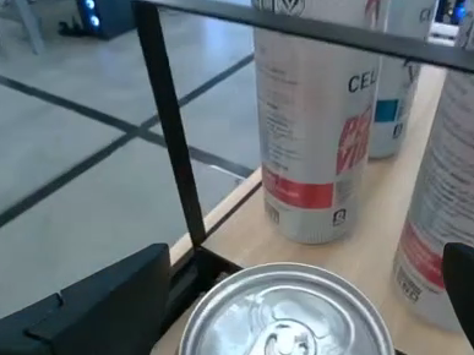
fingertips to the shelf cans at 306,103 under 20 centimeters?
Yes.

